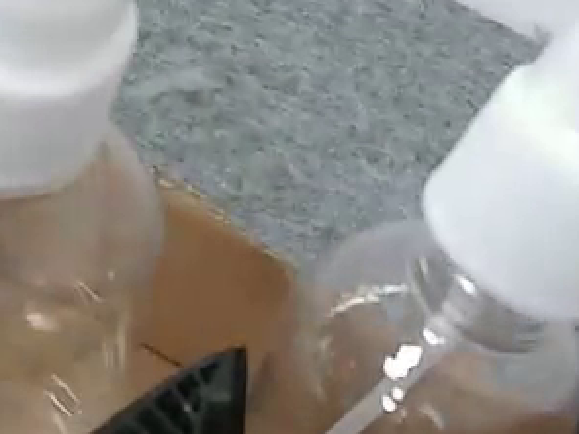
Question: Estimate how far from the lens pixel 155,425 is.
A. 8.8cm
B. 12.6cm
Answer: B

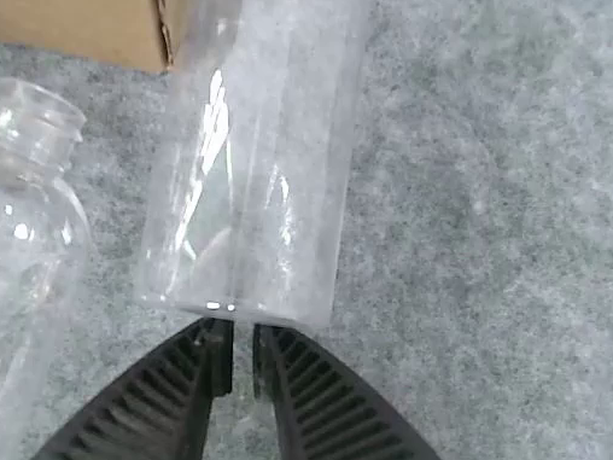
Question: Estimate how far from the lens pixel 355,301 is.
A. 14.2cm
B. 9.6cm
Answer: A

